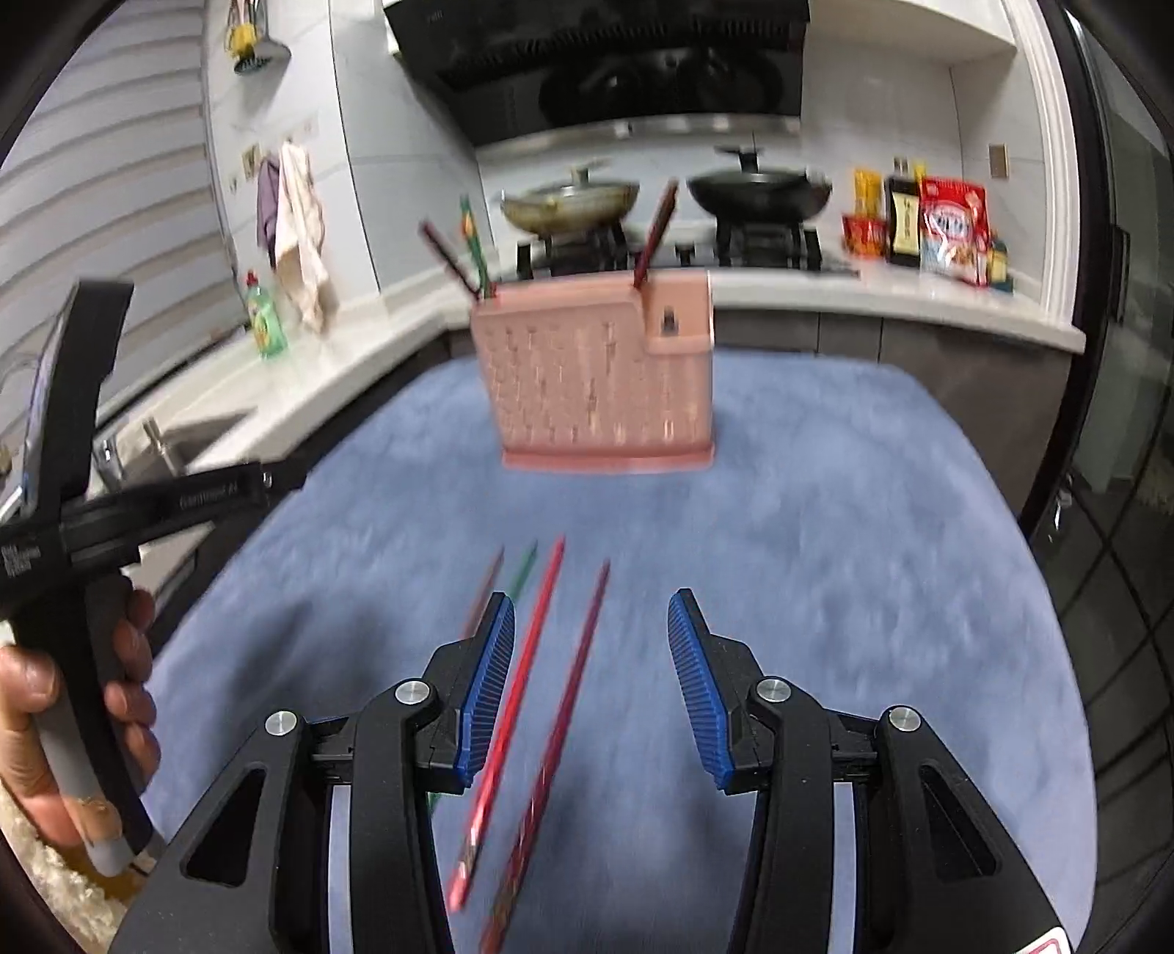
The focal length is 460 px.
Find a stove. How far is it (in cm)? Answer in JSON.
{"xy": [739, 243], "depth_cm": 84.9}
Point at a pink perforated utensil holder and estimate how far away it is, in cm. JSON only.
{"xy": [596, 372], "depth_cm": 32.9}
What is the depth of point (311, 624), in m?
0.27
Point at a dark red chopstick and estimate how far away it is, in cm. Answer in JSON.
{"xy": [527, 833], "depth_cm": 16.2}
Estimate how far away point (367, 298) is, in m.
0.80
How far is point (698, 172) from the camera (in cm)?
98.5
